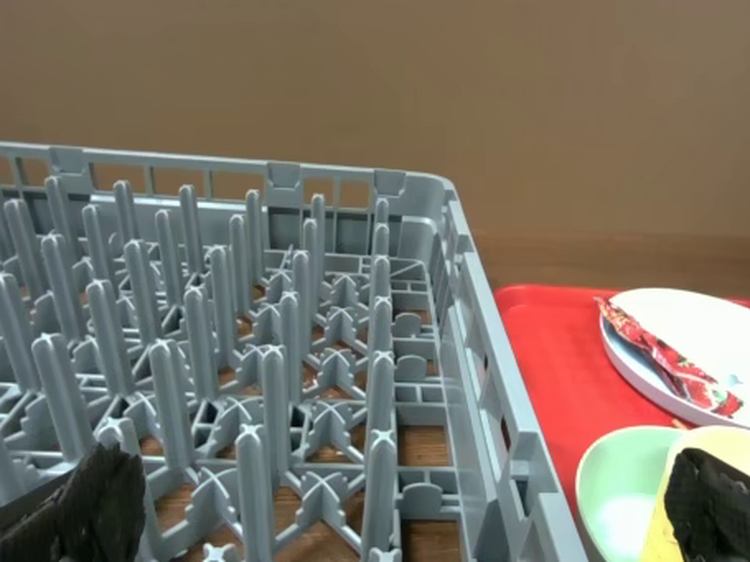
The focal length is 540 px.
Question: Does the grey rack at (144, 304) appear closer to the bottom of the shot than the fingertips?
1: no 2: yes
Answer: 1

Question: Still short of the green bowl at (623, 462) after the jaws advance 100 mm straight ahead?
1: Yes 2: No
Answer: 1

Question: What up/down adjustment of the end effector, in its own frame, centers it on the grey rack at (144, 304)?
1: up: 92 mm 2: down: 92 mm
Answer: 2

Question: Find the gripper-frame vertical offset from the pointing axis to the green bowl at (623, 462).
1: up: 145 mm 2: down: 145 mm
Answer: 2

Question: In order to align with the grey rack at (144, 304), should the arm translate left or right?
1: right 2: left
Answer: 2

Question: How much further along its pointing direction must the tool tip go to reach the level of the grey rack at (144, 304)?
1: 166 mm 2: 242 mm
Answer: 2

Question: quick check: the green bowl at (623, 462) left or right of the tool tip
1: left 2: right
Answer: 2

